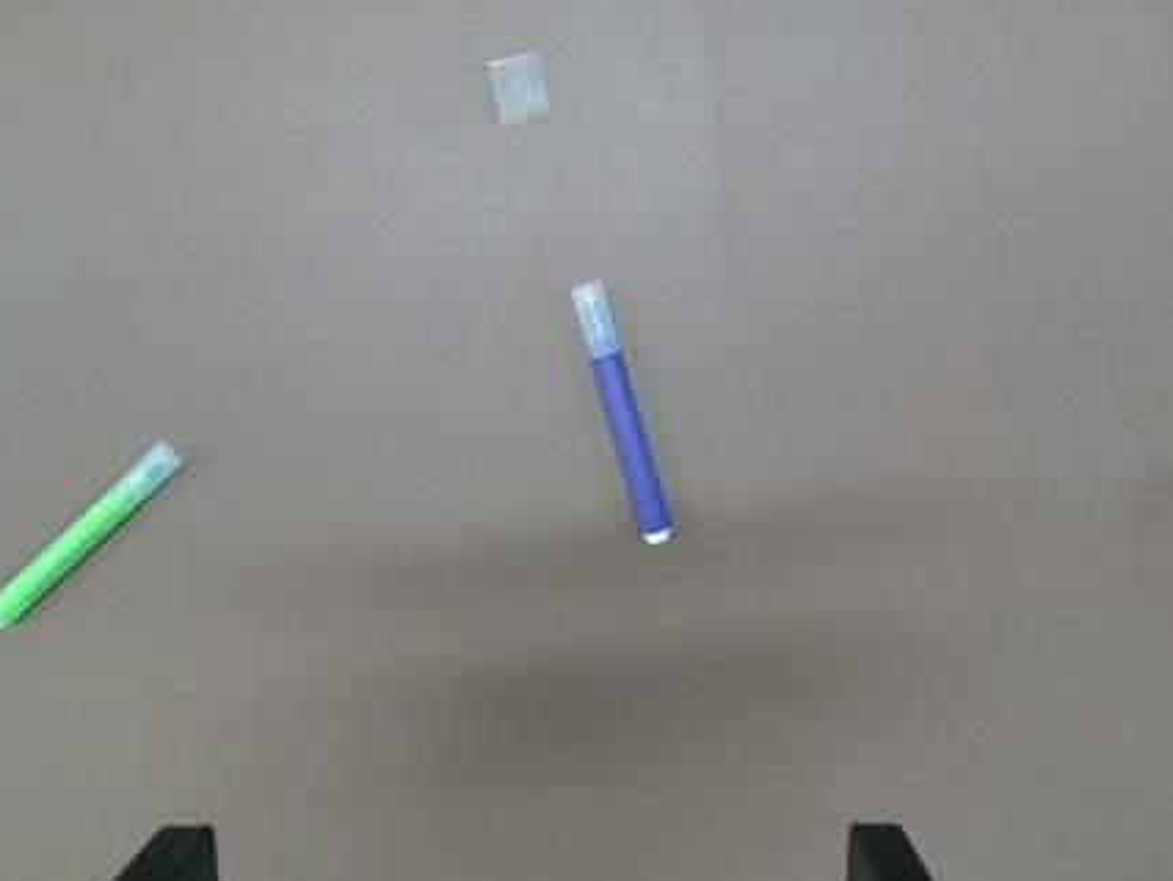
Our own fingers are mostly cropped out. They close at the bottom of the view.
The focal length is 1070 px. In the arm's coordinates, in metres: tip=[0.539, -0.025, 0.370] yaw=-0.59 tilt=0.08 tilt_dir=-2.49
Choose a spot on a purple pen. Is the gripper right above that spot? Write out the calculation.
Purple pen: pixel (627, 412)
Where the gripper would land: (599, 449)
Error right in the picture ≈ 0.014 m
Error up in the picture ≈ 0.020 m
Picture right, in the arm's axes = (cos(yaw), sin(yaw)) = (cos(-0.59), sin(-0.59)) = (0.831, -0.556)
Picture up, in the arm's axes = (-sin(yaw), cos(yaw)) = (0.556, 0.831)
Move = error right × picture right + error up × picture up = 0.014 × (0.831, -0.556) + 0.020 × (0.556, 0.831) = (0.023, 0.009) m
New position = tip + move = (0.539, -0.025) + (0.023, 0.009) = (0.562, -0.016) m
Distance to move = √(0.023² + 0.009²) = 0.025 m
Lined up (within 0.02 m)? 0.025 ≥ 0.02, so no
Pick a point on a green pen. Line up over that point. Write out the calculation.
Green pen: pixel (81, 534)
Where the gripper would land: (599, 449)
Error right in the picture ≈ -0.262 m
Error up in the picture ≈ -0.036 m
Picture right, in the arm's axes = (cos(yaw), sin(yaw)) = (cos(-0.59), sin(-0.59)) = (0.831, -0.556)
Picture up, in the arm's axes = (-sin(yaw), cos(yaw)) = (0.556, 0.831)
Move = error right × picture right + error up × picture up = -0.262 × (0.831, -0.556) + (-0.036) × (0.556, 0.831) = (-0.238, 0.116) m
New position = tip + move = (0.539, -0.025) + (-0.238, 0.116) = (0.301, 0.091) m
Distance to move = √((-0.238)² + 0.116²) = 0.265 m
Lined up before the move (within 0.02 m)? 0.265 ≥ 0.02, so no
